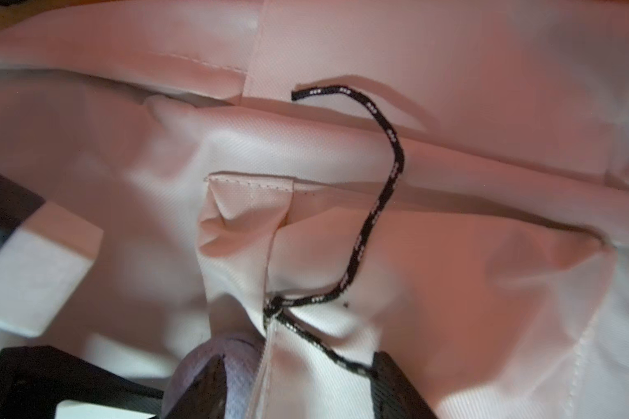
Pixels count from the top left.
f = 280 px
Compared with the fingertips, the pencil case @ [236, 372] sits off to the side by 0.03 m to the left.
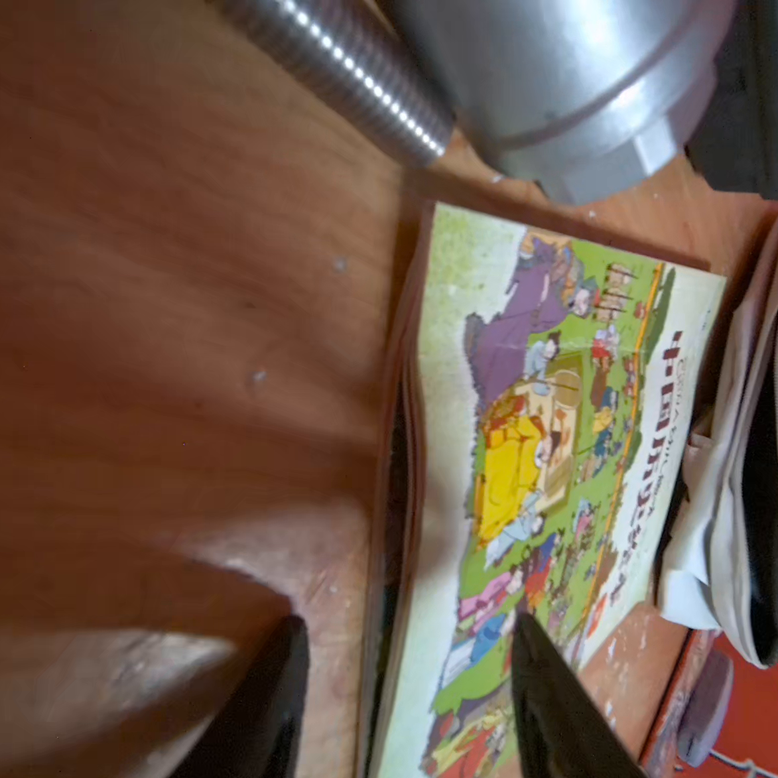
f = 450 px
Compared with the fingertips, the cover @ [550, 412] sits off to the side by 0.05 m to the right.
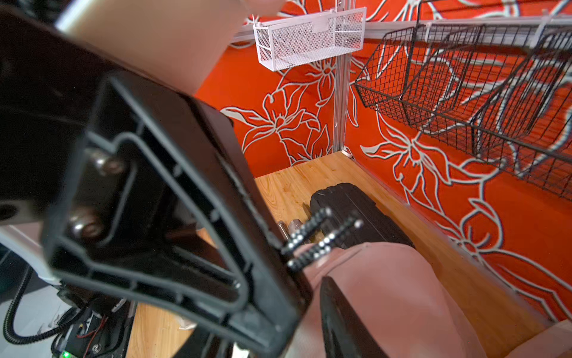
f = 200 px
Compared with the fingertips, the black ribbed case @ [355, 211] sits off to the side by 0.18 m to the right.
